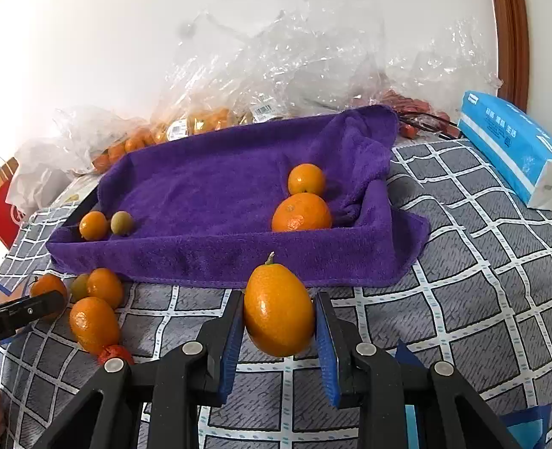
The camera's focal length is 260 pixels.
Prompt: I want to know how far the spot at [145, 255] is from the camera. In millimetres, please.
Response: 172 mm

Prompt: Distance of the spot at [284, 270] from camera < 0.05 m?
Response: no

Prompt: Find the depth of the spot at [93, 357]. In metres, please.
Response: 0.138 m

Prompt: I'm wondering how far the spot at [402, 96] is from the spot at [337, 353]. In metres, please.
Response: 0.381 m

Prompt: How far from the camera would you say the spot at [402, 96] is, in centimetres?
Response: 32.6 cm

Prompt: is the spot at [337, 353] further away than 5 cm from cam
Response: yes

